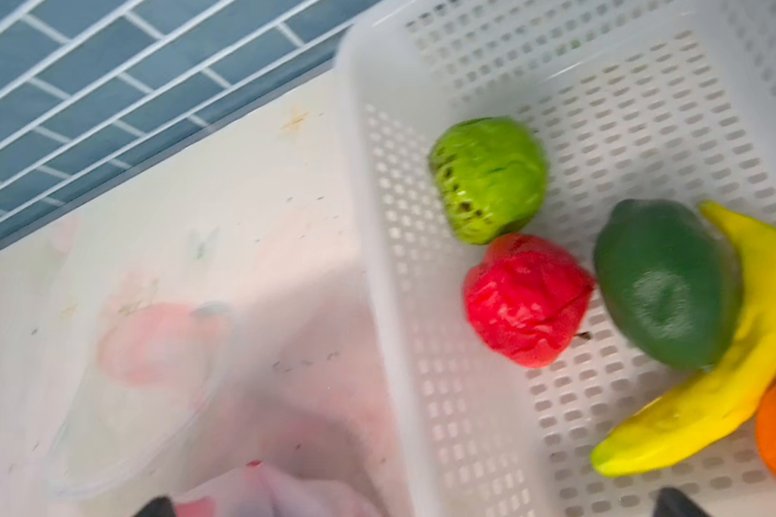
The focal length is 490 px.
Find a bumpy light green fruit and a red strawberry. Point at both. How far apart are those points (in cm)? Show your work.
Bumpy light green fruit: at (489, 179), depth ≈ 29.0 cm
Red strawberry: at (526, 300), depth ≈ 26.5 cm
Gap across the image ≈ 6.5 cm
Depth gap = 29.0 - 26.5 = 2.5 cm
Total distance = sqrt(gap across the image^2 + depth gap^2) = sqrt(6.5^2 + 2.5^2) = 7.0 cm
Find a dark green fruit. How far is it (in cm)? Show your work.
Pixel: (667, 284)
Edge pixels: (633, 345), (703, 218)
Span in pixels = sqrt((703 - 633)^2 + (345 - 218)^2) = 145 px
Real span ≈ 7.1 cm
Depth = focal length * real span / span in pixels = 490 * 7.1 / 145 = 24.0 cm
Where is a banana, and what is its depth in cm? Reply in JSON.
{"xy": [738, 357], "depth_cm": 24.8}
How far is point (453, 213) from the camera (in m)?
0.307
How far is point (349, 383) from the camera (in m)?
0.377
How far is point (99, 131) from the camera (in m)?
0.531
